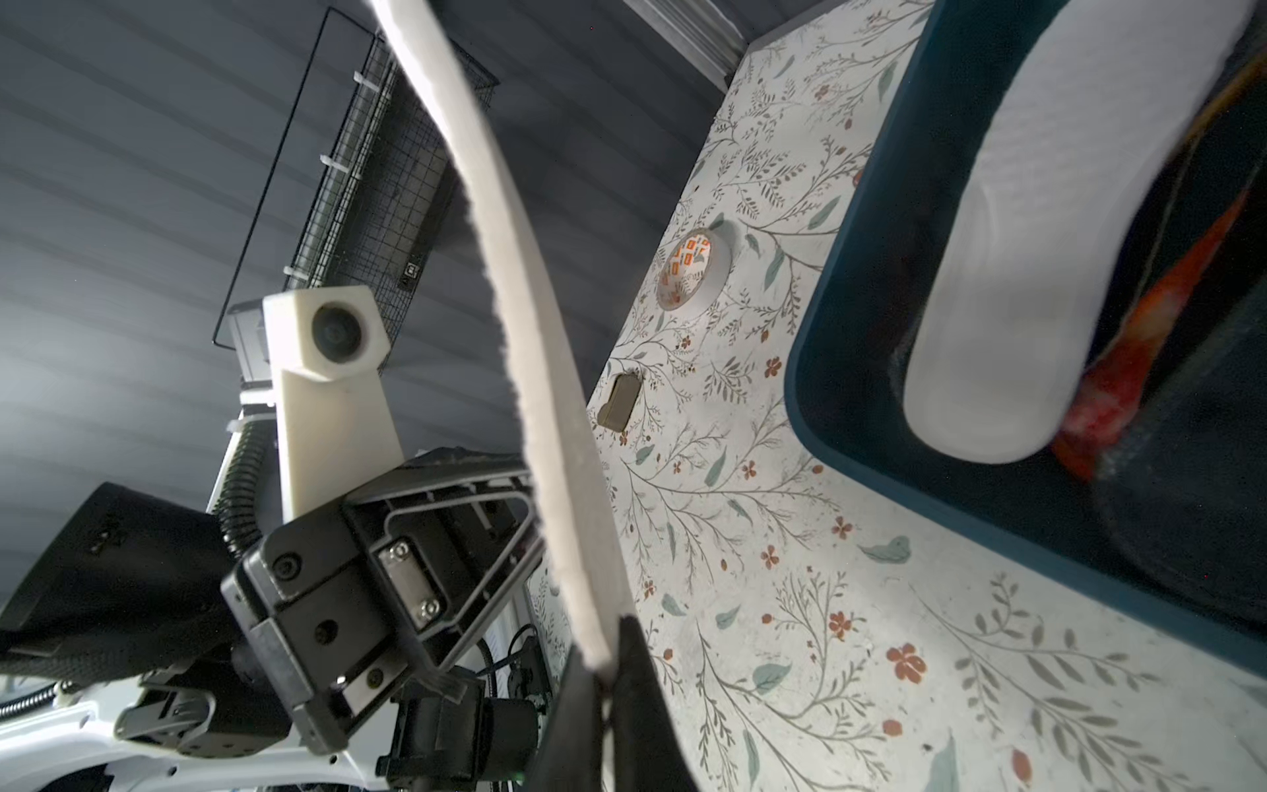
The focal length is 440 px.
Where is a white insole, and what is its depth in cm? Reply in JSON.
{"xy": [1115, 78], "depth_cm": 17.8}
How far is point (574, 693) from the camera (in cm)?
7.1
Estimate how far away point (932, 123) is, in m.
0.243
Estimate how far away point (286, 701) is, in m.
0.134
